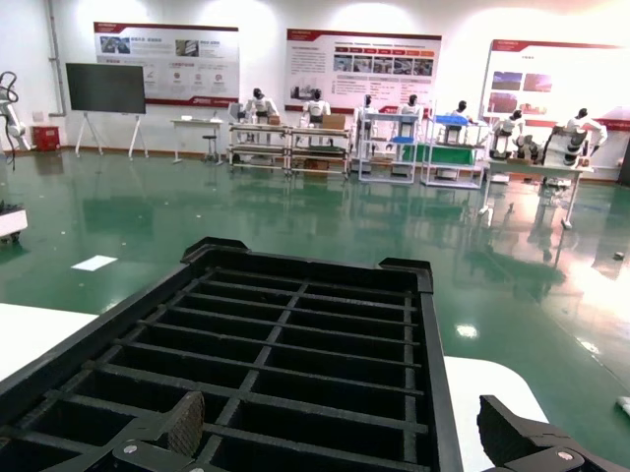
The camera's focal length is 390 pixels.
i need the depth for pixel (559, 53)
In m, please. 5.62
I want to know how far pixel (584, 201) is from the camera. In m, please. 5.60
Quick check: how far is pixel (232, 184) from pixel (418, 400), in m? 5.18
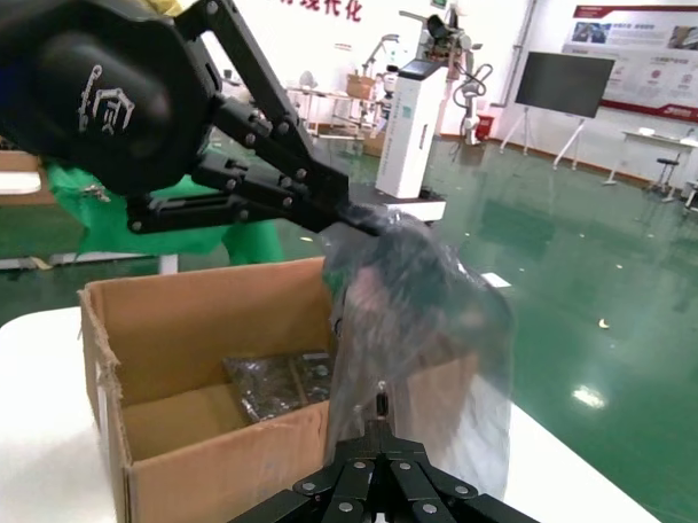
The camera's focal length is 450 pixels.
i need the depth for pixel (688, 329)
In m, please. 2.61
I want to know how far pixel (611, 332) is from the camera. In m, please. 2.43
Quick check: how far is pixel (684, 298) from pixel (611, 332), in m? 1.05
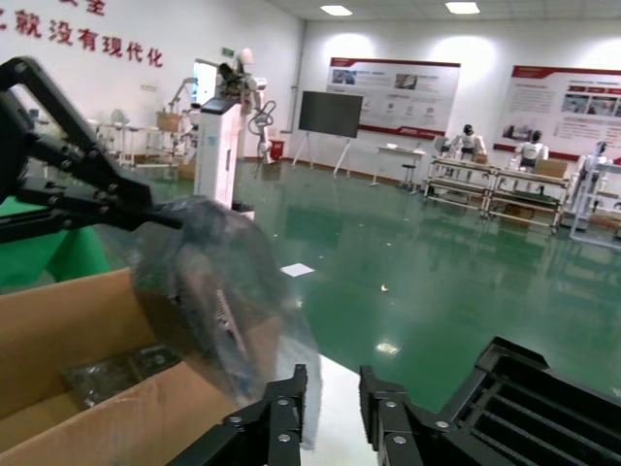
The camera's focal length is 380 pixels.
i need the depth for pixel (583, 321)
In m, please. 2.73
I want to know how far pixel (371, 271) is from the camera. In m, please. 3.12
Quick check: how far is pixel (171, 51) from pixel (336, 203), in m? 3.52
